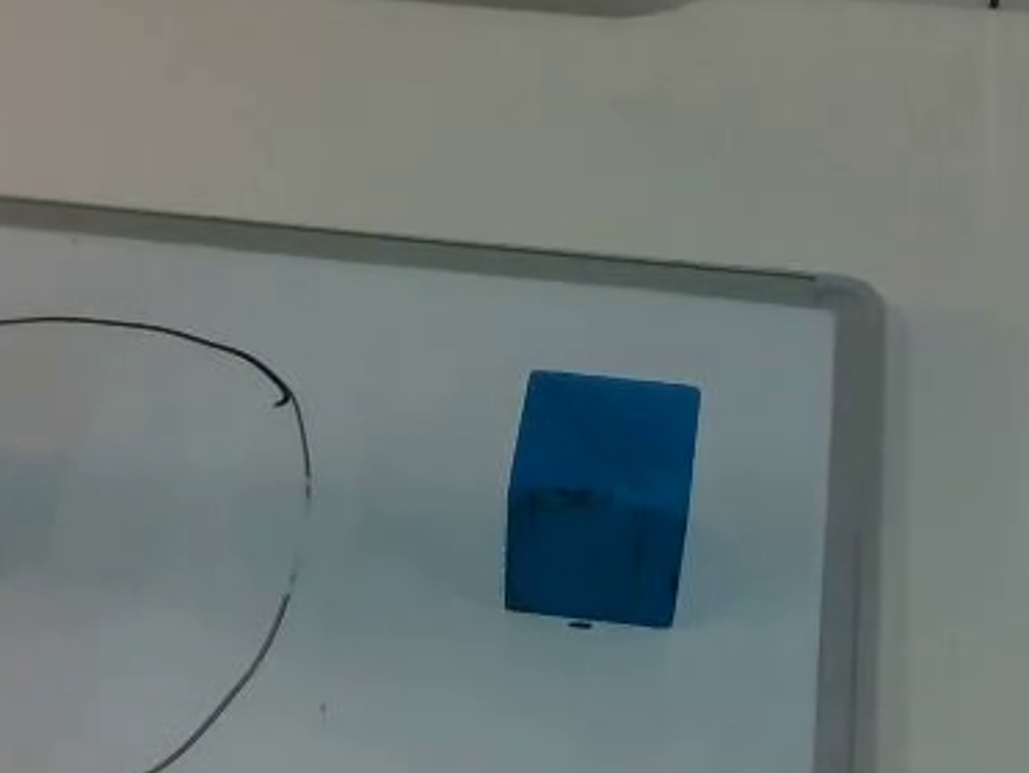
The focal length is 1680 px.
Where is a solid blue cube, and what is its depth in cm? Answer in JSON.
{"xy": [602, 498], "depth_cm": 44.5}
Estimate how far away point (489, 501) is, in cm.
51.3
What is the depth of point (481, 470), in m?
0.521
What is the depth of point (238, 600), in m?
0.485
